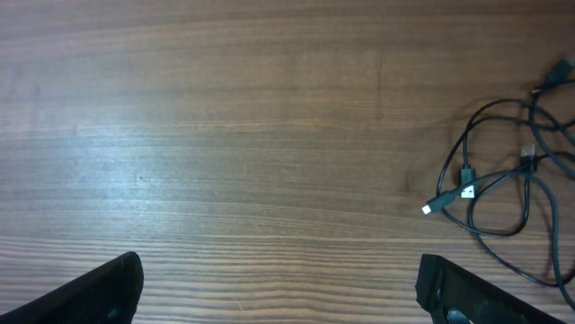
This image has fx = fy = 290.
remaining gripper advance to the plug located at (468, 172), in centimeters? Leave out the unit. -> 20.0
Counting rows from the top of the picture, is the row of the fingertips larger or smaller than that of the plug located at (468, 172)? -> larger
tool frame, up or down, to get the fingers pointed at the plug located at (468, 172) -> down
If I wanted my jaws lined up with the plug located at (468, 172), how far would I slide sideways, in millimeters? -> right: 191
